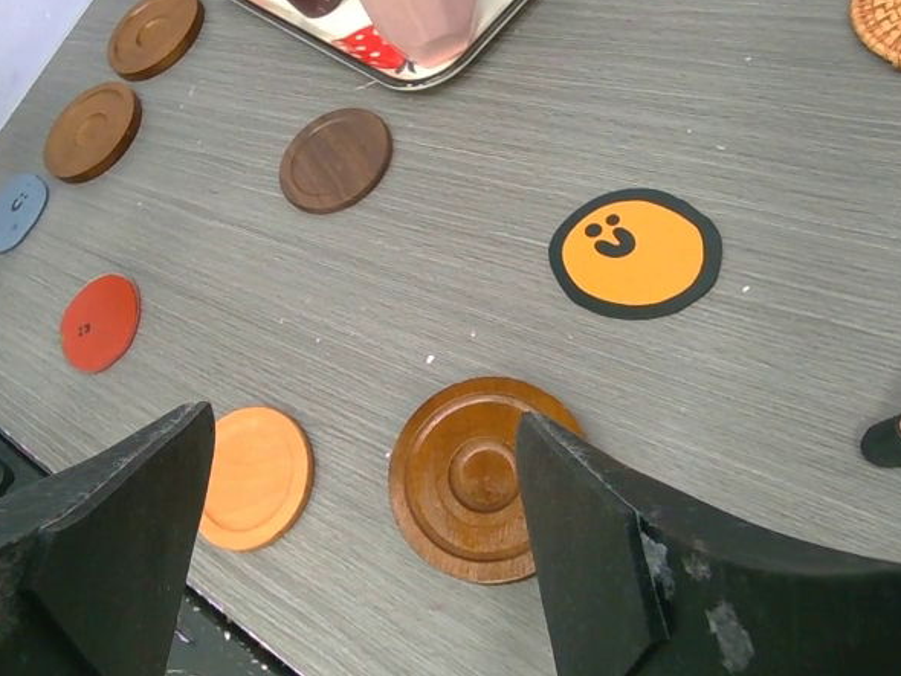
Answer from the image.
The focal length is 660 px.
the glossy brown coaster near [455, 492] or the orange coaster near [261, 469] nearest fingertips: The glossy brown coaster
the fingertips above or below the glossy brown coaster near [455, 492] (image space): Above
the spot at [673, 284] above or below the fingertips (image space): Above
